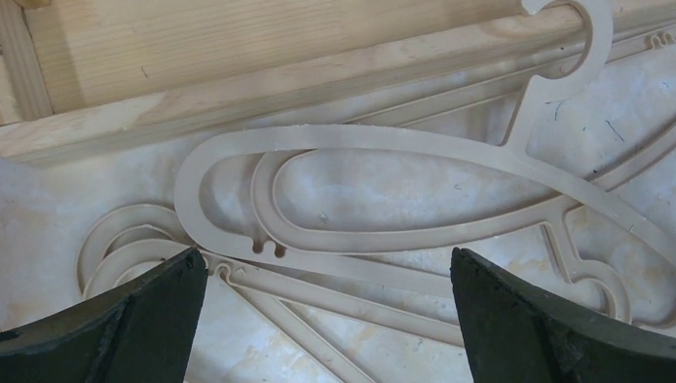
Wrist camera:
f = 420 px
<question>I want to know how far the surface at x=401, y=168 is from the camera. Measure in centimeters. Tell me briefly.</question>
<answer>Estimated at 30.7 centimeters.</answer>
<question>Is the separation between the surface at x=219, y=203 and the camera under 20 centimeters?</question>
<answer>no</answer>
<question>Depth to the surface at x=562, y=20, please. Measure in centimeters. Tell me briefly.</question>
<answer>Maybe 27.9 centimeters.</answer>
